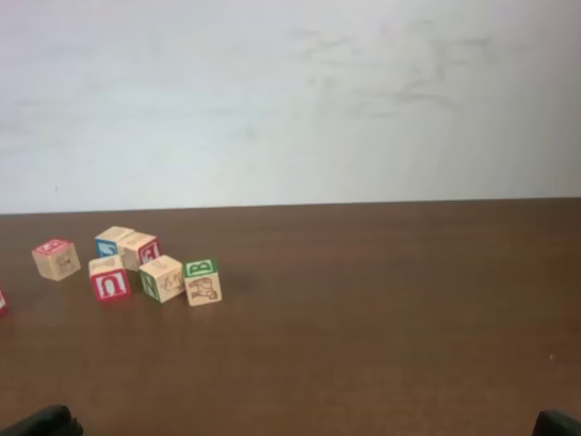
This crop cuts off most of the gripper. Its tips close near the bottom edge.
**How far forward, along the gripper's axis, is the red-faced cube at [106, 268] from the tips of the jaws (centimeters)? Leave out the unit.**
32.4

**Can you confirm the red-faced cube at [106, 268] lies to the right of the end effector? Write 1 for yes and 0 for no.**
0

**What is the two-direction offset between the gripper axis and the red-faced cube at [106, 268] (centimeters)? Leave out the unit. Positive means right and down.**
-18.4, 12.0

